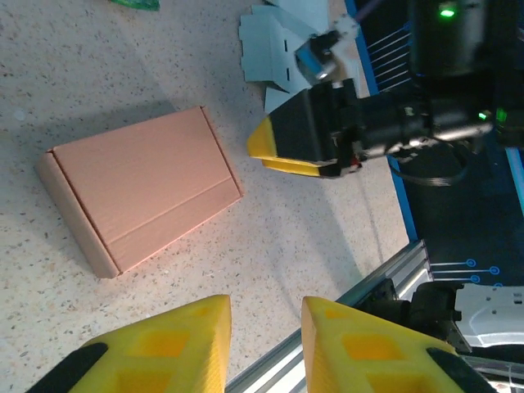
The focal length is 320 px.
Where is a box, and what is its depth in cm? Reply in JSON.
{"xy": [132, 187], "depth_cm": 25.2}
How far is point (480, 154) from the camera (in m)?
0.650
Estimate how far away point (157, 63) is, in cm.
33.8
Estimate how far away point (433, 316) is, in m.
0.411
